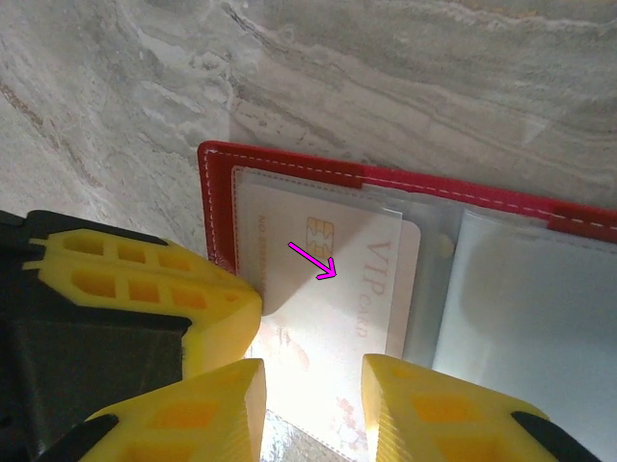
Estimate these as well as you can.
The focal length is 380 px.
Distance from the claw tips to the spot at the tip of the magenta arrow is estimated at 2.7 cm.
